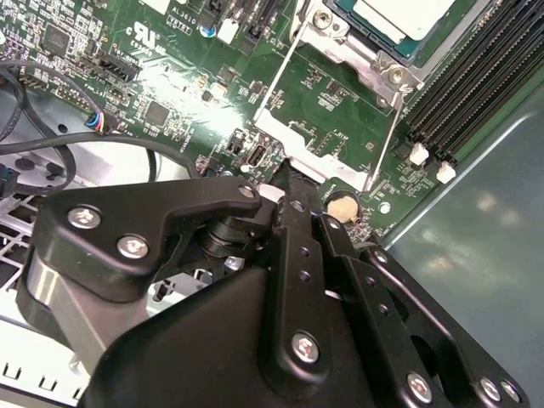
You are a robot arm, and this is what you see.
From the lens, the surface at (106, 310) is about 6.5 centimetres away.
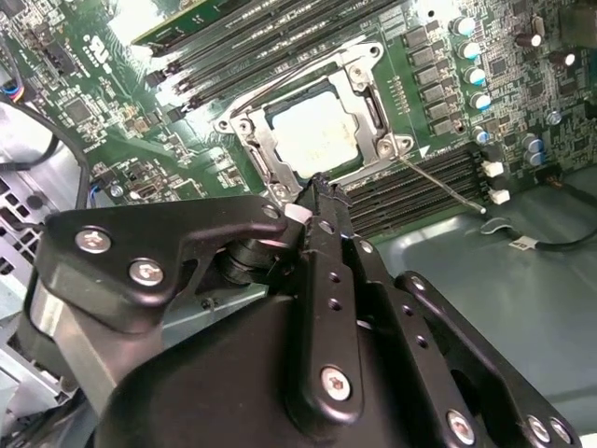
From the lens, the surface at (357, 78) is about 19.8 centimetres away.
